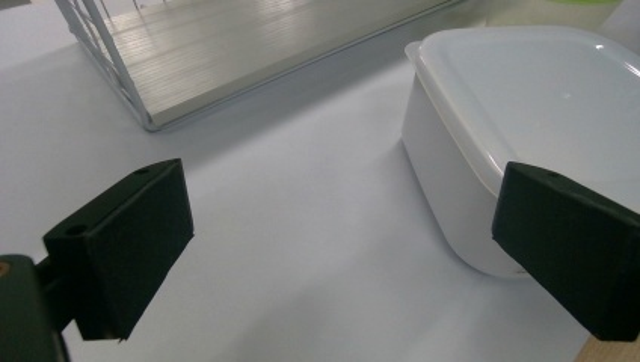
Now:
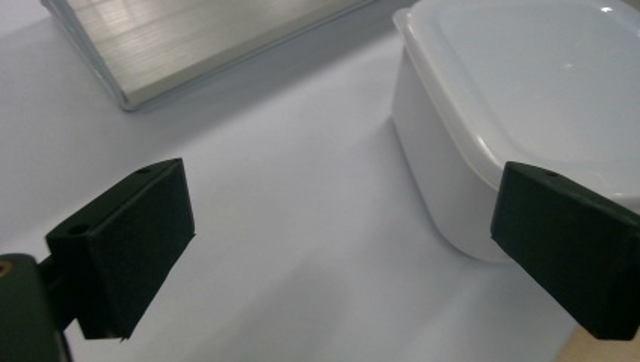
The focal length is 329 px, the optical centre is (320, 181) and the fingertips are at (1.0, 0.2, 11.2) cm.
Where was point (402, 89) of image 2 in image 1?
[414, 114]
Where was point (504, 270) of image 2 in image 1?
[517, 286]
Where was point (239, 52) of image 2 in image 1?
[256, 78]
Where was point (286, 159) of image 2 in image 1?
[300, 178]
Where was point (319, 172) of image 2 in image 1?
[332, 190]
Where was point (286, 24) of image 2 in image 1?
[301, 53]
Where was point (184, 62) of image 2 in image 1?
[206, 86]
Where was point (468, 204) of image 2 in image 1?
[479, 220]
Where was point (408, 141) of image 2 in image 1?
[419, 162]
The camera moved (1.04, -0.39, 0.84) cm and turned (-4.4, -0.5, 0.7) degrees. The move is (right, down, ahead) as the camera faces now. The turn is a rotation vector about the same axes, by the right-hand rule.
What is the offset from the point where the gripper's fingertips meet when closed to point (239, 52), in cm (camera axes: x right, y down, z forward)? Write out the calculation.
Match in image 1: (256, 78)
Lens distortion: small
Without the rotation = (256, 78) rotated by (4.4, 0.5, -0.7) degrees = (256, 51)
Parallax in x = 256 - 239 = 17 px
Pixels from centre = 256 - 320 = -64 px
Depth = (focal length · move right - pixels from centre · move ahead) / parallax = (329 · 1.04 - (-64) · 0.84) / 17 = (342.16 - (-53.76)) / 17 = 395.92 / 17 = 23.3 cm
Right of the camera = (x - centre x) · depth / focal length = (239 - 320) · 23.3 / 329 = -5.7 cm
Down from the camera = (y - centre y) · depth / focal length = (52 - 181) · 23.3 / 329 = -9.1 cm
Offset = (right, down, depth) - fingertips = (-5.7, -9.1, 23.3) - (1.0, 0.2, 11.2) = (-6.7, -9.3, 12.1) cm
Would the fingertips close on that exact spot? no
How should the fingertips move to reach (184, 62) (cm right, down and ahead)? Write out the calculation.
Match in image 1: (206, 86)
Lens distortion: small
Without the rotation = (206, 86) rotated by (4.4, 0.5, -0.7) degrees = (205, 60)
Parallax in x = 205 - 184 = 21 px
Pixels from centre = 205 - 320 = -115 px
Depth = (focal length · move right - pixels from centre · move ahead) / parallax = (329 · 1.04 - (-115) · 0.84) / 21 = (342.16 - (-96.6)) / 21 = 438.76 / 21 = 20.9 cm
Right of the camera = (x - centre x) · depth / focal length = (184 - 320) · 20.9 / 329 = -8.6 cm
Down from the camera = (y - centre y) · depth / focal length = (62 - 181) · 20.9 / 329 = -7.6 cm
Offset = (right, down, depth) - fingertips = (-8.6, -7.6, 20.9) - (1.0, 0.2, 11.2) = (-9.6, -7.8, 9.7) cm
Would the fingertips close on that exact spot? no
